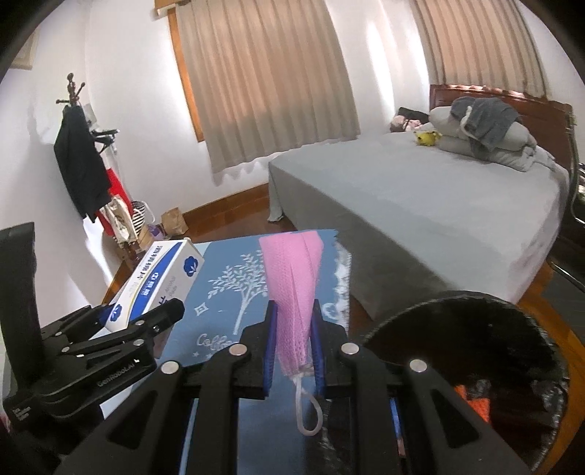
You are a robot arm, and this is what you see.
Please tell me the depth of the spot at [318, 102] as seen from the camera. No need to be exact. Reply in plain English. 76 in or so.
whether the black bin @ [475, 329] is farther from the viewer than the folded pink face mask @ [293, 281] yep
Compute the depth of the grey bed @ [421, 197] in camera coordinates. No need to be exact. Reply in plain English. Looks like 25 in.
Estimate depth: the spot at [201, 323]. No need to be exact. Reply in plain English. Roughly 14 in.
